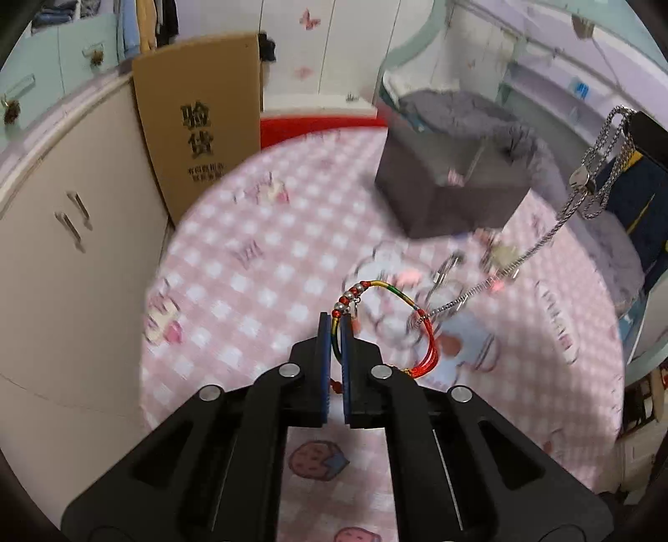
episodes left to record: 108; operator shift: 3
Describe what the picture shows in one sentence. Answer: A black two-jaw gripper is at a colourful beaded cord bracelet above a pink checked tablecloth, with a metal chain, a dark grey box and a cardboard box nearby in a bedroom.
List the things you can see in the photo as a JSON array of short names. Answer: ["gripper jaws", "beaded cord bracelet", "metal chain", "dark grey box", "cardboard box", "pink checked tablecloth", "white cabinet", "grey bedding", "hanging clothes"]
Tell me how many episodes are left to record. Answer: 108 episodes
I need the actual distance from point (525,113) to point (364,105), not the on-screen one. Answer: about 1379 millimeters
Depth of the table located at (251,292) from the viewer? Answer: about 172 millimeters
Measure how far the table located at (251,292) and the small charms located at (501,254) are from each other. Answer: about 233 millimeters
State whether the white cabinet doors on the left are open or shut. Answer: shut
